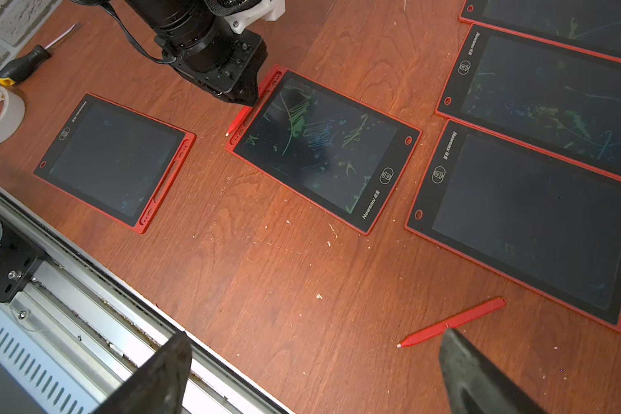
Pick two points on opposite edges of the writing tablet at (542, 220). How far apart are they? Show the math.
Actual size ≈ 14.1 cm
Endpoints: (518, 281), (567, 162)
Size in pixels = √((567 - 518)² + (281 - 162)²) = 129 px
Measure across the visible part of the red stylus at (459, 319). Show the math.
Actual size ≈ 11.8 cm
Endpoints: (397, 346), (505, 300)
Size in pixels = √((505 - 397)² + (346 - 300)²) = 117 px
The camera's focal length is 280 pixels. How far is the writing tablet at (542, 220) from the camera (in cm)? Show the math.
Distance from the camera = focal length · actual size / size in pixels = 280 · 14.1 / 129 = 30.6 cm
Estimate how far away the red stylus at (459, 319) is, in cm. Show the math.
Distance from the camera = focal length · actual size / size in pixels = 280 · 11.8 / 117 = 28.2 cm
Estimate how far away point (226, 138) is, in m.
0.378
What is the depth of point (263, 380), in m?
0.291
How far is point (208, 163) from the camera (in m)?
0.371
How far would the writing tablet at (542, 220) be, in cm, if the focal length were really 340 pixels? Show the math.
Distance from the camera = focal length · actual size / size in pixels = 340 · 14.1 / 129 = 37.2 cm
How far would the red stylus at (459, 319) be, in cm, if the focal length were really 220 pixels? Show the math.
Distance from the camera = focal length · actual size / size in pixels = 220 · 11.8 / 117 = 22.2 cm
